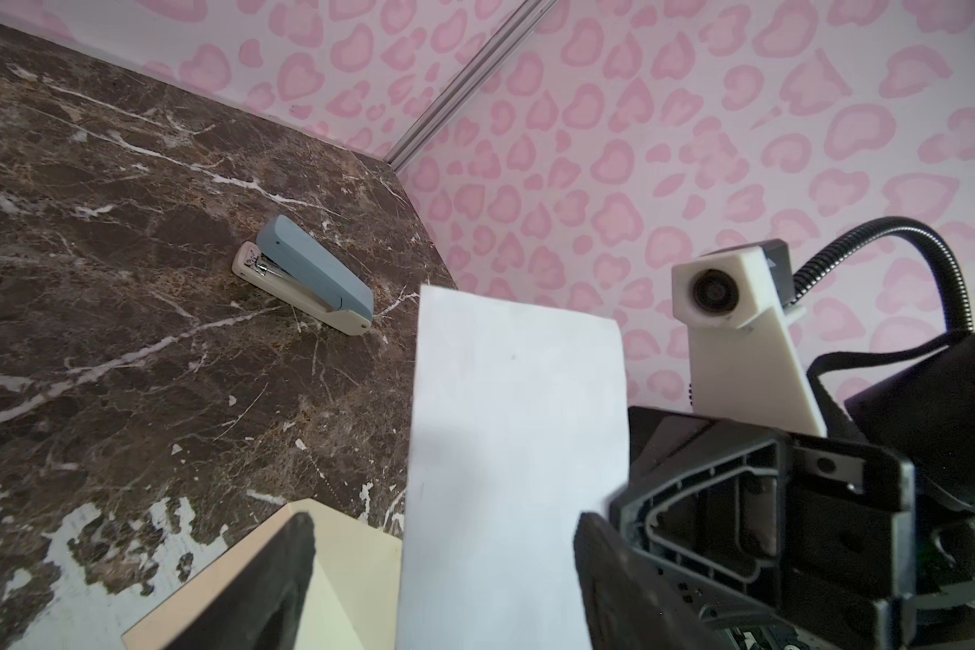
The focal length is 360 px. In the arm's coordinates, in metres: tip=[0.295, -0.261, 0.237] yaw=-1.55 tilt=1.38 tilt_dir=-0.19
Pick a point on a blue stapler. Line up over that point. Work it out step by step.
Blue stapler: pixel (285, 265)
Going straight down, the gripper lands at: (130, 649)
Gap right in the image ≈ -0.026 m (measured in the arm's xy plane; from this camera angle, the point appears right of the landing spot)
Gap up in the image ≈ 0.267 m
Image right, in the arm's axes = (cos(yaw), sin(yaw)) = (cos(-1.55), sin(-1.55)) = (0.021, -1.000)
Image up, in the arm's axes = (-sin(yaw), cos(yaw)) = (1.000, 0.021)
Move = gap right × image right + gap up × image up = -0.026 × (0.021, -1.000) + 0.267 × (1.000, 0.021) = (0.266, 0.032) m
Goal = tip + move = (0.295, -0.261) + (0.266, 0.032) = (0.561, -0.229) m
Length of the move = √(0.266² + 0.032²) = 0.268 m
Lined up already (within 0.02 m)? 0.268 ≥ 0.02, so no
